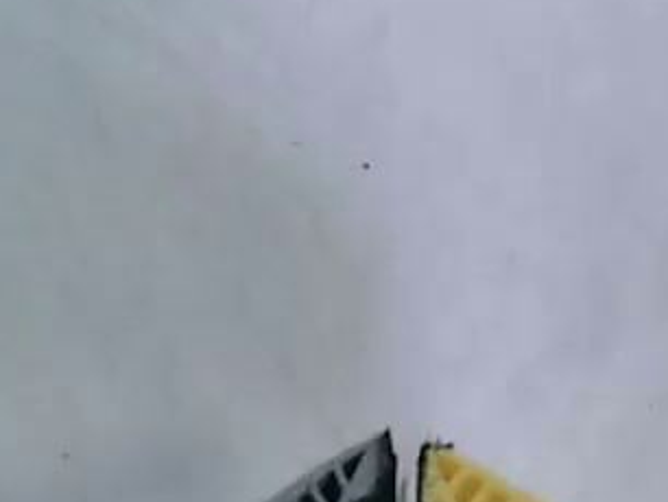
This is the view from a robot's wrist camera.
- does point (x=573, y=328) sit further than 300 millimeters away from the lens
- no
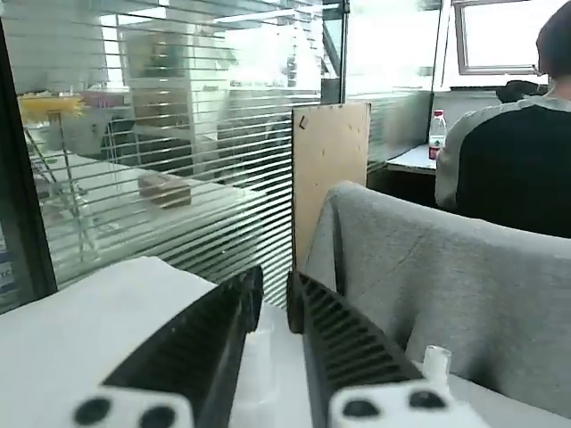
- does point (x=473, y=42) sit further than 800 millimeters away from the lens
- yes
